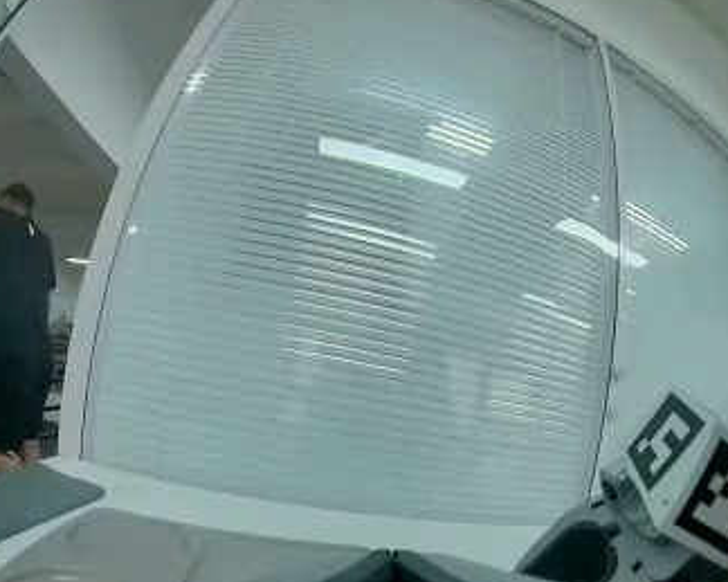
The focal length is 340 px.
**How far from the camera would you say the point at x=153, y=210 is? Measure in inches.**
Approximately 24.5 in.

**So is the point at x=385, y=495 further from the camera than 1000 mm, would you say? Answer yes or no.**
No.

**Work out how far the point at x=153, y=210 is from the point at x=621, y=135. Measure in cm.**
Straight line: 117.8 cm.

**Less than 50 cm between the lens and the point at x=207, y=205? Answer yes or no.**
No.

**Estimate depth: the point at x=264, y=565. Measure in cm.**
The depth is 19.3 cm.

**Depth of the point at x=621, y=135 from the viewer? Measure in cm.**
I'd estimate 83.4 cm.

